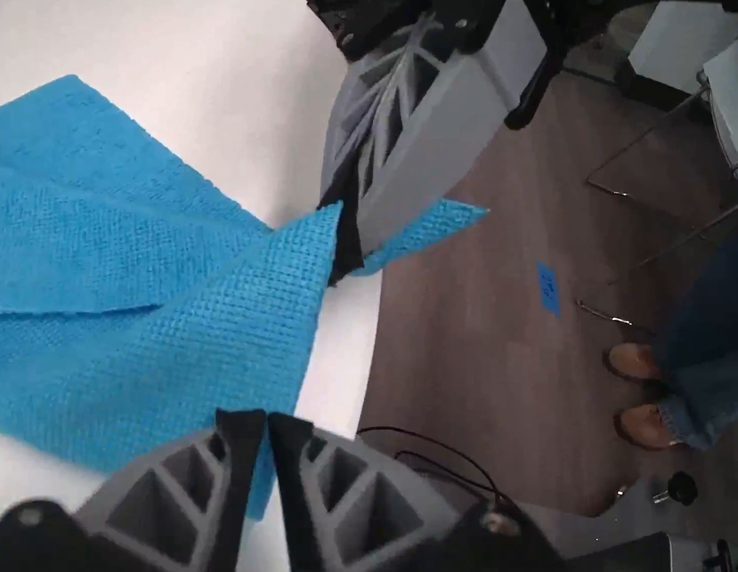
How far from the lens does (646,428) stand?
1048 millimetres

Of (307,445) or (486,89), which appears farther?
(486,89)

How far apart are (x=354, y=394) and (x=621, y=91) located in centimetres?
234.4

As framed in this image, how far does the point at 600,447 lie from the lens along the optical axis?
41.38 inches

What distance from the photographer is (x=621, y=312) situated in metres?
1.310

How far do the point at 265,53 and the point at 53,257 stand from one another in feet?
0.593

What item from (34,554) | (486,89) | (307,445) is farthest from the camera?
(486,89)

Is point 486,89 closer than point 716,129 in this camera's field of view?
Yes

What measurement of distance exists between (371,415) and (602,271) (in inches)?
31.53

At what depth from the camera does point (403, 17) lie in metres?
0.151

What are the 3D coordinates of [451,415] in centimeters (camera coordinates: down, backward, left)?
(25.6, -100.5, -16.8)

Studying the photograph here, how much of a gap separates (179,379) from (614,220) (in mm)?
1624

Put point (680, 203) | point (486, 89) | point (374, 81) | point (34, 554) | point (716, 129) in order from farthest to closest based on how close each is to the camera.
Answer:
point (680, 203) > point (716, 129) > point (374, 81) > point (486, 89) > point (34, 554)

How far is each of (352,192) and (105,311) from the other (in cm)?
9.2

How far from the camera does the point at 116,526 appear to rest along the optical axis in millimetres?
69

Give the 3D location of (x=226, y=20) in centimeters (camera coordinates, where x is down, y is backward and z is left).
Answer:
(-17.0, -29.3, 8.6)

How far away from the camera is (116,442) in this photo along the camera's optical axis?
12.7 centimetres

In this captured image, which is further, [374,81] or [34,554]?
[374,81]

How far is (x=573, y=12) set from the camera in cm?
14.9

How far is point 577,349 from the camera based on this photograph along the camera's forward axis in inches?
47.01

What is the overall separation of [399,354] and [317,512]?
3.250 ft

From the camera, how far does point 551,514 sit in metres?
0.820

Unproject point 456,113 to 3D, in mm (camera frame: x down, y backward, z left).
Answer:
(-45, -133, -24)
